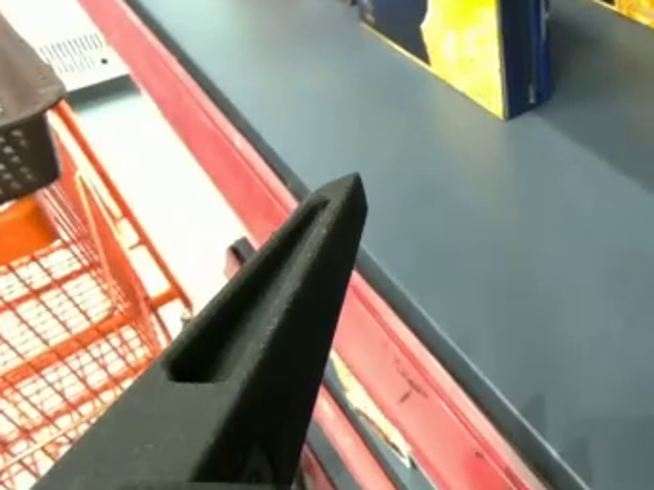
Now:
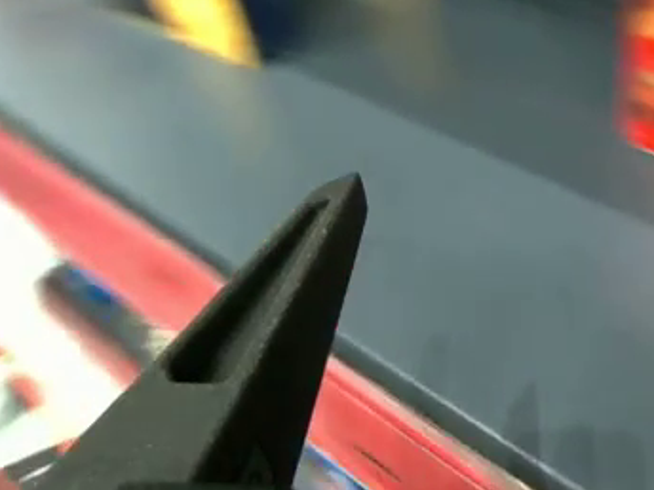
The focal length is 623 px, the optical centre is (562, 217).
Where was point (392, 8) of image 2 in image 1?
[645, 58]
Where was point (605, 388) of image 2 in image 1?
out of view
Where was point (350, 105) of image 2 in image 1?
[605, 176]
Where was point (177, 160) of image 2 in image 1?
[422, 218]
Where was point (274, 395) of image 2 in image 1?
on the gripper
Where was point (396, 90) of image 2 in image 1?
out of view
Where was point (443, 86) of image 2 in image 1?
out of view
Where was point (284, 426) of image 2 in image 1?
on the gripper
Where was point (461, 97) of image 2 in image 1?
out of view
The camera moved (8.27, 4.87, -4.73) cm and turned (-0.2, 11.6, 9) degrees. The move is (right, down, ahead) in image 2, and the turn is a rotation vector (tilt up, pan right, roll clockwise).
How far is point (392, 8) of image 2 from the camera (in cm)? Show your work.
Same point in image 1: (645, 58)
Lens distortion: small
Corrected for the turn = (645, 58) rotated by (0.2, -11.6, -9) degrees = (493, 55)
Disparity in x = 493 - 392 = 101 px
Pixels from centre = 493 - 562 = -69 px
Depth = (focal length · move right - pixels from centre · move ahead) / disparity = (623 · 8.27 - (-69) · (-4.73)) / 101 = (5152.21 - 326.37) / 101 = 4825.84 / 101 = 47.8 cm
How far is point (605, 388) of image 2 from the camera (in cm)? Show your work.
Same point in image 1: out of view, so can't triangulate
Depth by eye ≈ 23.9 cm
